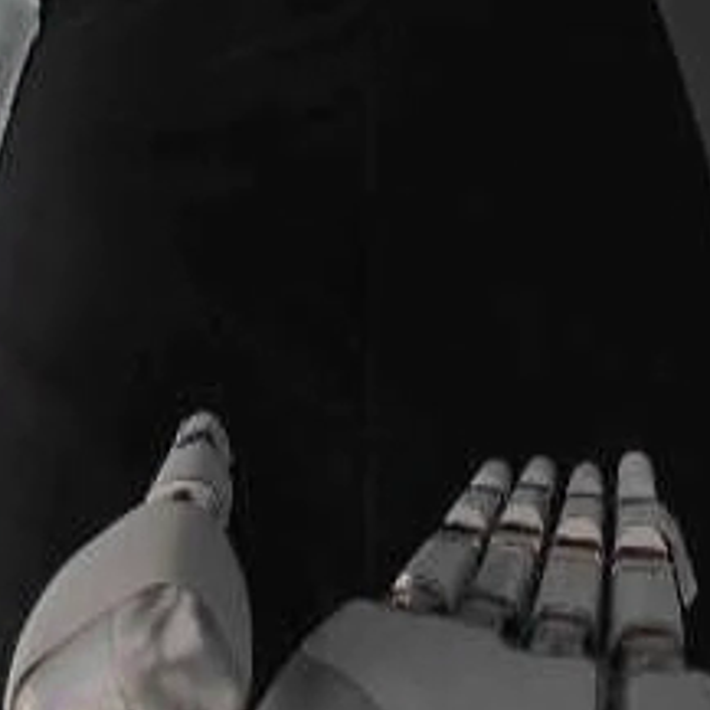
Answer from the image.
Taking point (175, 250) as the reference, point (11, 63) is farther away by 472 millimeters.
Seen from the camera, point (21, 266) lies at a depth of 937 millimeters.
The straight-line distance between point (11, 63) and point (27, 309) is 908 millimeters.
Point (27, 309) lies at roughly 885 millimeters from the camera.
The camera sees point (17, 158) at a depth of 1066 millimeters.
